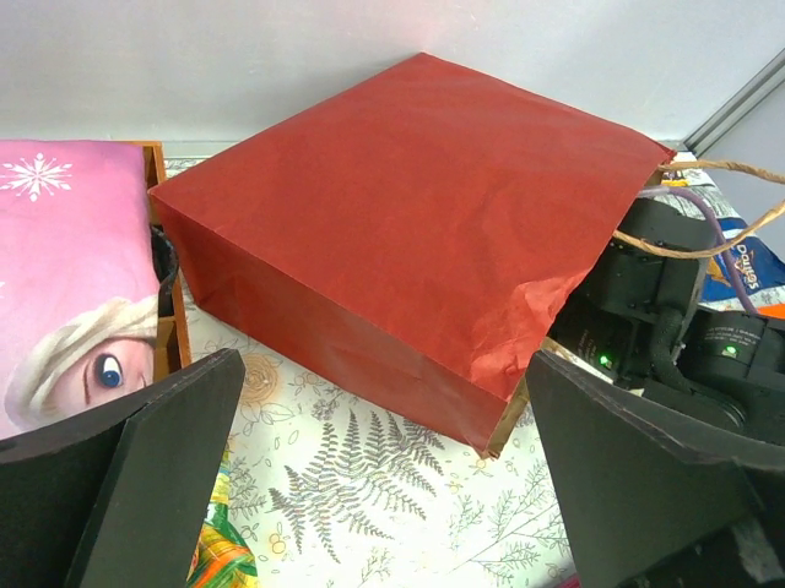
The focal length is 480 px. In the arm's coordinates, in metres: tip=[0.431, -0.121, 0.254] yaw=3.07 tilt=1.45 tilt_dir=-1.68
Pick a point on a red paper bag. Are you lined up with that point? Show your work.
Red paper bag: pixel (401, 235)
Going straight down, the gripper lands at: (287, 498)
Offset right in the image ≈ 0.032 m
Offset up in the image ≈ 0.121 m
Image right, in the arm's axes = (cos(yaw), sin(yaw)) = (cos(3.07), sin(3.07)) = (-0.997, 0.072)
Image up, in the arm's axes = (-sin(yaw), cos(yaw)) = (-0.072, -0.997)
Move = offset right × image right + offset up × image up = 0.032 × (-0.997, 0.072) + 0.121 × (-0.072, -0.997) = (-0.041, -0.118) m
Goal = tip + move = (0.431, -0.121) + (-0.041, -0.118) = (0.390, -0.239) m
Distance to move = √((-0.041)² + (-0.118)²) = 0.125 m
Lined up (within 0.02 m)? 0.125 ≥ 0.02, so no
